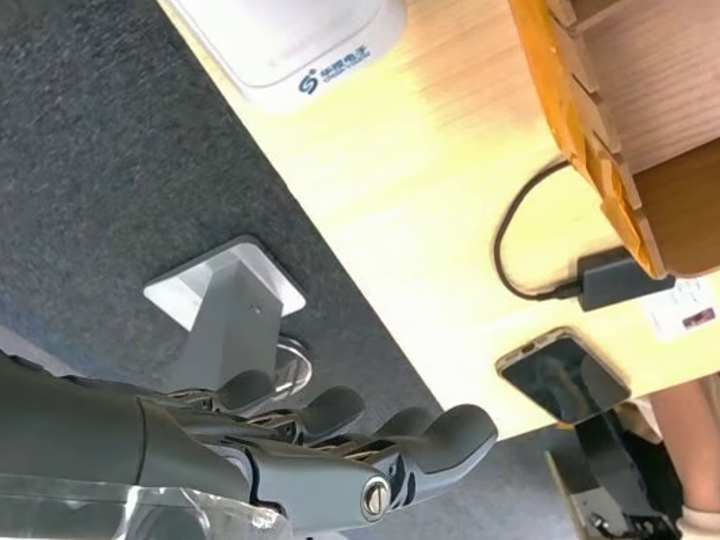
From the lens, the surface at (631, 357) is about 556 mm away.
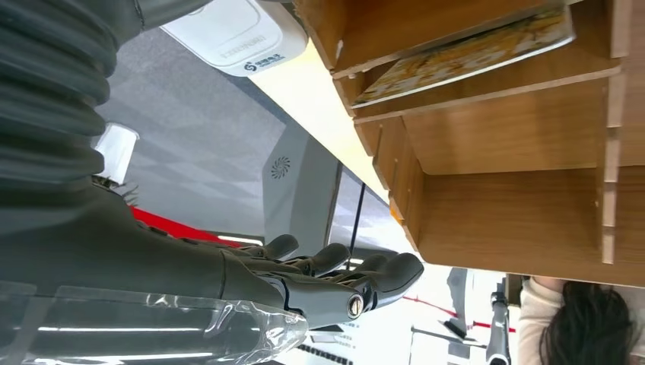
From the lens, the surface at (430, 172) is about 226 mm away.
